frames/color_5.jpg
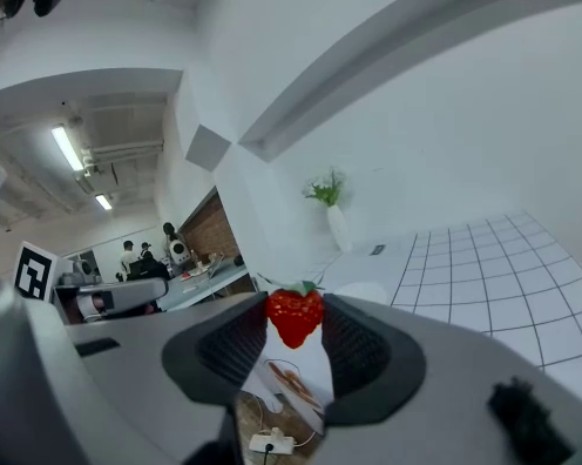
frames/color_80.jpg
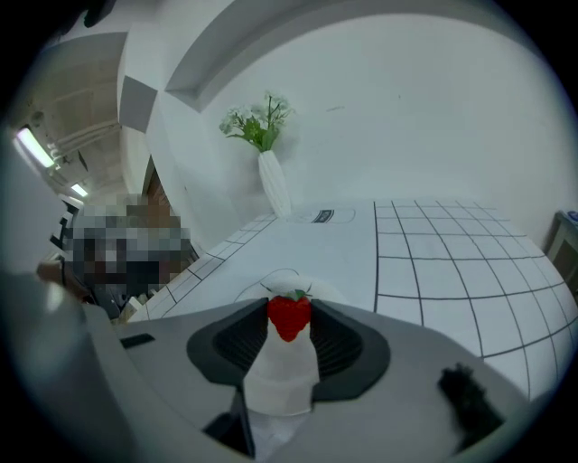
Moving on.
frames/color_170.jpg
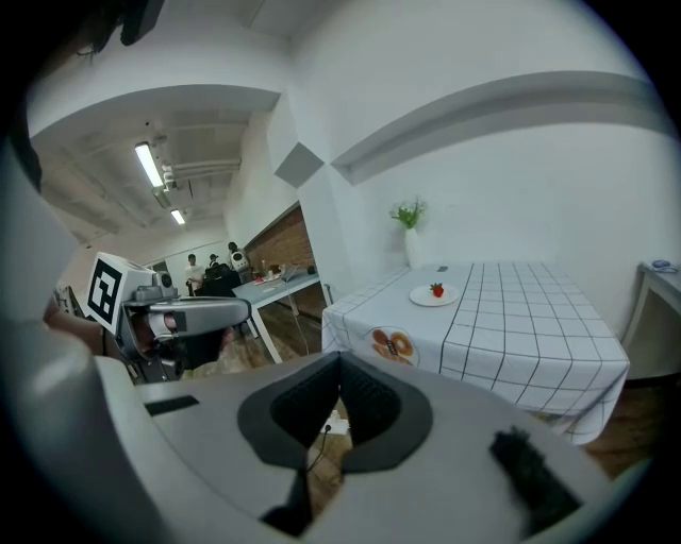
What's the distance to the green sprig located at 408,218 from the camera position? Approximately 0.71 m
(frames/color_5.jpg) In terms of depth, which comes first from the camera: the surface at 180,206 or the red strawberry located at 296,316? The red strawberry located at 296,316
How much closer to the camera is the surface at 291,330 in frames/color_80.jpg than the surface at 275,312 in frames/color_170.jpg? 2.71 m
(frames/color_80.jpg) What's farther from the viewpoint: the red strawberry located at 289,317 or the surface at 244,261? The surface at 244,261
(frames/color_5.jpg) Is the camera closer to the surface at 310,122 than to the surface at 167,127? Yes
